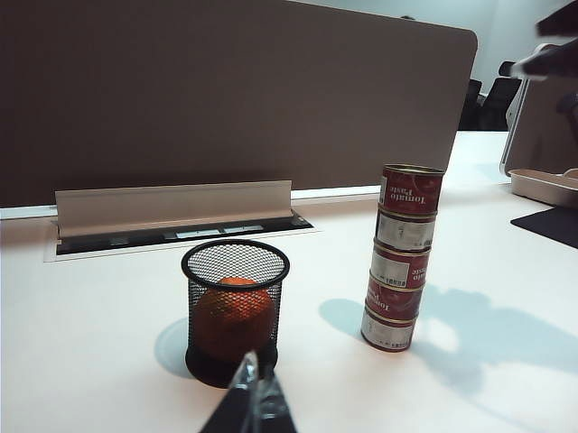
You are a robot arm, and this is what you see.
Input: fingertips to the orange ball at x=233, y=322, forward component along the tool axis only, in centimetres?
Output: The axial distance from the jaws to the orange ball at x=233, y=322 is 18.0 cm.
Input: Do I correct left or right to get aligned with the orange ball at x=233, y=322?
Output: Relative to the end effector, the orange ball at x=233, y=322 falls on the left.
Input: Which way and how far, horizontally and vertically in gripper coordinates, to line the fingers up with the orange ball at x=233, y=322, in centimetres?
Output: In gripper coordinates, pointing the fingers straight at the orange ball at x=233, y=322 calls for a shift of 4.3 cm to the left and 15.2 cm down.
